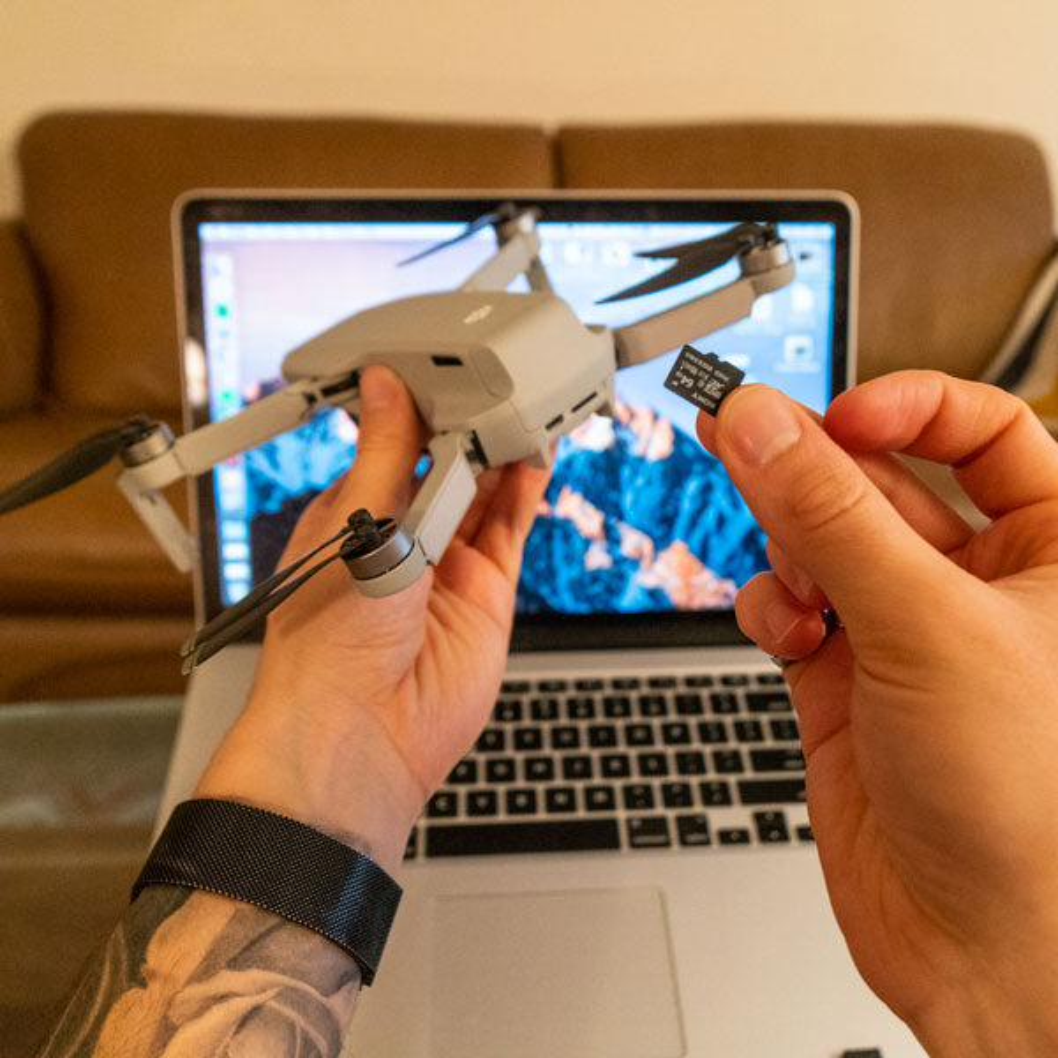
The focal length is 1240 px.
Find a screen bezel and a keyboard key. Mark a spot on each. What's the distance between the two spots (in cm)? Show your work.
Screen bezel: pixel (469, 212), depth ≈ 62.2 cm
Keyboard key: pixel (522, 836), depth ≈ 56.9 cm
Difference across the image ≈ 30.0 cm
Depth difference = 62.2 − 56.9 = 5.3 cm
Total distance = √(difference across the image² + depth difference²) = √(30.0² + 5.3²) = 30.5 cm
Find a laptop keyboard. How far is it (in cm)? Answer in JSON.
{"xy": [625, 767], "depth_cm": 59.4}
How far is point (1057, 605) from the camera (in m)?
0.415
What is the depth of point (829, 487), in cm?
41.5
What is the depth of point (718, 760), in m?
0.595
